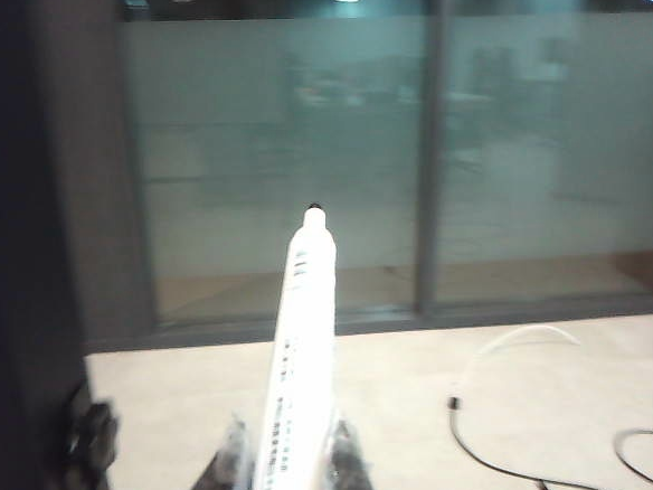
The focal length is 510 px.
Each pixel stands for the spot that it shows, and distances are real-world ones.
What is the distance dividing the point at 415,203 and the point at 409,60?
492 mm

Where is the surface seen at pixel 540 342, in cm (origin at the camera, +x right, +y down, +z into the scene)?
(84.1, 38.4, 199.7)

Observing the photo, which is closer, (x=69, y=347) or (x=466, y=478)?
(x=69, y=347)

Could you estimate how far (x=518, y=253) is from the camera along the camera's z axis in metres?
1.980

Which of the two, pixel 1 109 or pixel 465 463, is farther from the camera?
pixel 465 463

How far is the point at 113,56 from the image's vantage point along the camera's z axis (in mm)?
1556

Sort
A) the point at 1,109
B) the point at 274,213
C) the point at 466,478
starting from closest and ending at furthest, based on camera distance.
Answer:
the point at 1,109 → the point at 466,478 → the point at 274,213

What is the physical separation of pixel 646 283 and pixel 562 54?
1.062 m

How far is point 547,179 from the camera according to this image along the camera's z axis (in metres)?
1.883

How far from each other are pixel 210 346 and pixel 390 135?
3.389 feet

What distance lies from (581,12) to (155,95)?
1436 millimetres

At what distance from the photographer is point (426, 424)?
5.041 ft

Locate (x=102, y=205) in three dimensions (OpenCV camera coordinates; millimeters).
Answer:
(-744, -132, 1709)

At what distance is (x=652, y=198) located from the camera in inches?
77.81

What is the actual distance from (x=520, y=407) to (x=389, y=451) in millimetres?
484

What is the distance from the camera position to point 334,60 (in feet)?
5.429

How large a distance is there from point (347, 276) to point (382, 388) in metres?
0.437

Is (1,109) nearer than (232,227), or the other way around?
(1,109)

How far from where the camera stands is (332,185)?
1.797 m

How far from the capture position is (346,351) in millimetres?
1918

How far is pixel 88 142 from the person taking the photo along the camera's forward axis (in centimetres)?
163.6

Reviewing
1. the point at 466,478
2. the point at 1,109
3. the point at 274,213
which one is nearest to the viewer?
the point at 1,109

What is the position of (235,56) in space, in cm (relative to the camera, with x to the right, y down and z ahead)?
(-29.0, -60.1, 162.2)
